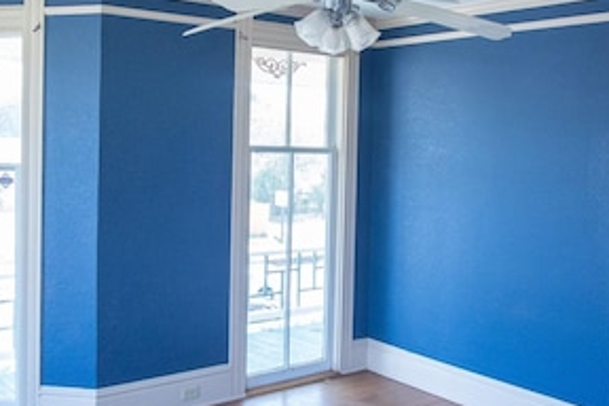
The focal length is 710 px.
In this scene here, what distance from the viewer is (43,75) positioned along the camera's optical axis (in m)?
4.15

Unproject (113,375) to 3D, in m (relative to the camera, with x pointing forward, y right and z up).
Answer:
(4.27, -1.15, -1.03)

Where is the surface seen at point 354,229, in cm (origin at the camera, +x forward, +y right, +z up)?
(539, 37, -20)

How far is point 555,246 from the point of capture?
14.2 ft

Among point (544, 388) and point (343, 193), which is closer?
point (544, 388)

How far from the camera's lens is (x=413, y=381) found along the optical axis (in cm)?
521

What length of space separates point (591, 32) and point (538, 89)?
0.44m

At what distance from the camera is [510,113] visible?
4.52 m

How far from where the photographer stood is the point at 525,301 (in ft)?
14.7

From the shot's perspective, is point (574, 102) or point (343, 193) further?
point (343, 193)

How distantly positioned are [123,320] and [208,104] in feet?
4.72

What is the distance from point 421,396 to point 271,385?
1.05 m

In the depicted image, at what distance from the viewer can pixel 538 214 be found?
440 centimetres

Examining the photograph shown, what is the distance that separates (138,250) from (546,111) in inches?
103

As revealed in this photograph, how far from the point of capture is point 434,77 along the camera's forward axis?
4989 mm

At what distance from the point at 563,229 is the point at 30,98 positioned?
10.7 feet

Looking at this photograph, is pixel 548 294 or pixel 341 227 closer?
pixel 548 294

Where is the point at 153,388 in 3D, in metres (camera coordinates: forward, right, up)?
(4.45, -0.95, -1.15)

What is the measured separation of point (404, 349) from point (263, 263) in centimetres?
126

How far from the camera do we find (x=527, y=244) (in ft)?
14.6

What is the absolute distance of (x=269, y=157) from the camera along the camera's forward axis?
4.97 meters
